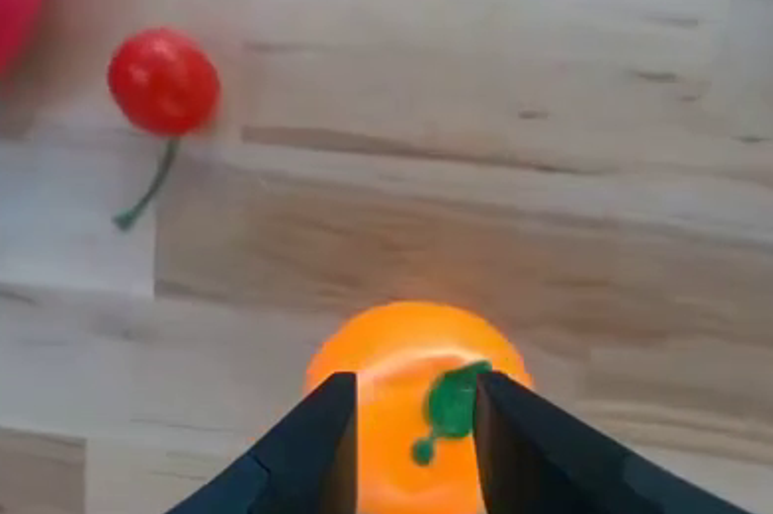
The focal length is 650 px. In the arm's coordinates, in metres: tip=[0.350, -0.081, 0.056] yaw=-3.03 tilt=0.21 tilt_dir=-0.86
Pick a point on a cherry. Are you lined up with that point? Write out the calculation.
Cherry: at (161, 82)
Going straight down, the gripper lands at: (427, 364)
Error right in the picture ≈ -0.063 m
Error up in the picture ≈ 0.058 m
Picture right, in the arm's axes = (cos(yaw), sin(yaw)) = (cos(-3.03), sin(-3.03)) = (-0.994, -0.111)
Picture up, in the arm's axes = (-sin(yaw), cos(yaw)) = (0.111, -0.994)
Move = error right * picture right + error up * picture up = -0.063 * (-0.994, -0.111) + 0.058 * (0.111, -0.994) = (0.069, -0.051) m
Target = tip + move = (0.350, -0.081) + (0.069, -0.051) = (0.419, -0.132) m
Distance to move = sqrt(0.069^2 + (-0.051)^2) = 0.086 m
Lined up (within 0.02 m)? 0.086 >= 0.02, so no
